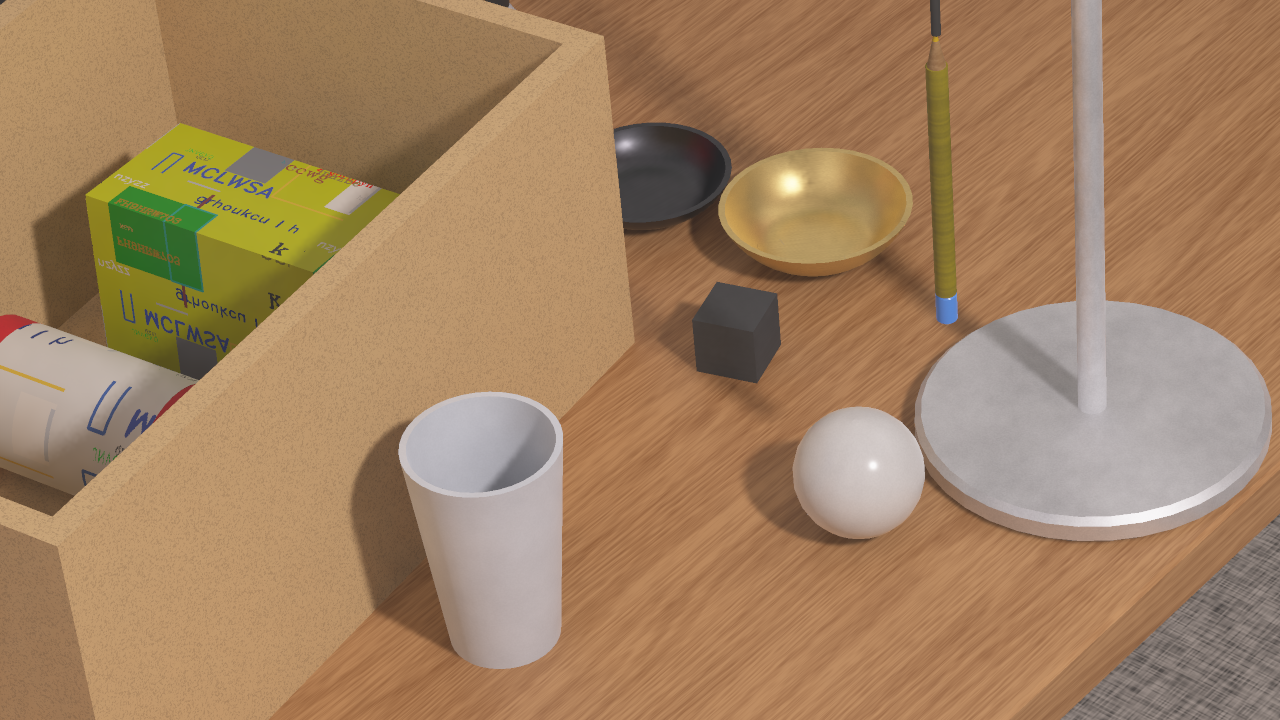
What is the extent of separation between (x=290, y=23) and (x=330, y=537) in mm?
283

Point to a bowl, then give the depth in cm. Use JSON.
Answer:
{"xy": [815, 210], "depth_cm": 197.6}

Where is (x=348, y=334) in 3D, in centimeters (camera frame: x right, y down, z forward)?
(-11.9, -1.0, 170.1)

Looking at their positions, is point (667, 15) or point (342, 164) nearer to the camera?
point (342, 164)

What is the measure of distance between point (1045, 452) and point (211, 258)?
375 millimetres

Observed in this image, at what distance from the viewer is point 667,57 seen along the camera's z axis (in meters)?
2.094

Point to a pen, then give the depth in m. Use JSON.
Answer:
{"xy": [941, 184], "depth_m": 1.654}

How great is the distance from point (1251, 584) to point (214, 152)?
1317mm

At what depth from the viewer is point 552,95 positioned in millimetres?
1786

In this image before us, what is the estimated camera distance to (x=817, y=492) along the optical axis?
1.765 meters

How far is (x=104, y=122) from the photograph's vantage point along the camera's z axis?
76.26 inches

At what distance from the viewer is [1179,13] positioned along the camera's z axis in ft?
6.854

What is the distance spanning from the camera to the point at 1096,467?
179.7 centimetres

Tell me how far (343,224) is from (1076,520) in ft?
1.132

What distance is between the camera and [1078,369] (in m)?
1.815

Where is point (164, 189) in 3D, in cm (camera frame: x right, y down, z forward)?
(-21.2, -7.6, 185.5)

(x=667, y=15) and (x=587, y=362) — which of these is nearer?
(x=587, y=362)

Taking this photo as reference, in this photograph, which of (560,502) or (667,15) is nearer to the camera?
(560,502)

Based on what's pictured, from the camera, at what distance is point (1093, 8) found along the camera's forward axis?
1.694 m
